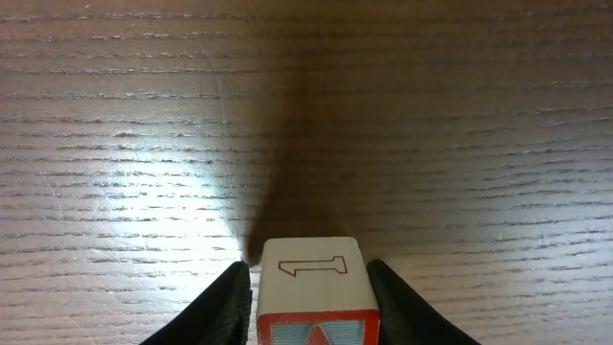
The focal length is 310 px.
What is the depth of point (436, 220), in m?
0.099
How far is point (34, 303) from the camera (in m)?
0.103
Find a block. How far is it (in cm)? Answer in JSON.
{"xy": [318, 310], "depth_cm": 7.2}
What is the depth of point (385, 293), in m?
0.078
